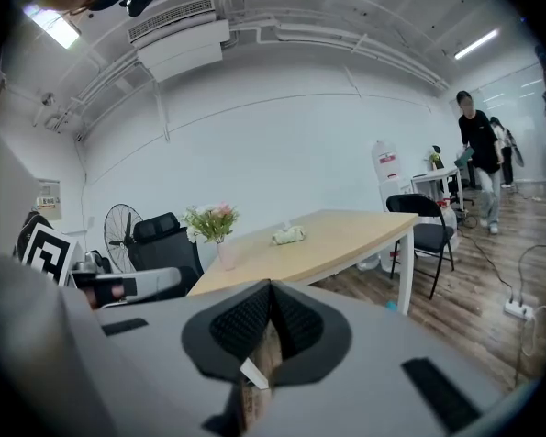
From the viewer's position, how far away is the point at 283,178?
4.408 feet

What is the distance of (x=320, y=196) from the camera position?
138.5cm

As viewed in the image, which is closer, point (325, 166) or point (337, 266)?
point (337, 266)

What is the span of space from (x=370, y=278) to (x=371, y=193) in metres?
0.967

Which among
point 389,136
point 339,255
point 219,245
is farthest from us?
point 389,136

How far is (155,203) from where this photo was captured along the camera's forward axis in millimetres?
1261

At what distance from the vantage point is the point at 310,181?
136.5cm

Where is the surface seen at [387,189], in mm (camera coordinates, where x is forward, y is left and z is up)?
(1295, -1320, 326)

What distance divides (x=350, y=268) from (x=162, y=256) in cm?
177.2

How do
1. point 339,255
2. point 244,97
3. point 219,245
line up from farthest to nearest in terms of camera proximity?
point 244,97 → point 219,245 → point 339,255

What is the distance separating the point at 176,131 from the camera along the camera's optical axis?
1.209m

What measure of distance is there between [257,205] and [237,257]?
0.722m

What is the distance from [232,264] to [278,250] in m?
0.218

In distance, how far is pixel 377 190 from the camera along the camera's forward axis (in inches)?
56.18

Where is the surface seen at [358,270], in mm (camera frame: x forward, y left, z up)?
(1303, -916, -566)

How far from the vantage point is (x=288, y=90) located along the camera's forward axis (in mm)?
1257

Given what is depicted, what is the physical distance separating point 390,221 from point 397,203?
0.498m

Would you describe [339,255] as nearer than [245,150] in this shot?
Yes

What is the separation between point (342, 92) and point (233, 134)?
1535 millimetres

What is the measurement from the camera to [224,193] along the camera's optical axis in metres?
1.315

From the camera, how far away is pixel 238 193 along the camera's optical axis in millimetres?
1325

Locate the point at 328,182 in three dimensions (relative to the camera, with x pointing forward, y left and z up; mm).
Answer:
(1379, -596, 385)

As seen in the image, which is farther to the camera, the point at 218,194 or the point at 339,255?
the point at 218,194
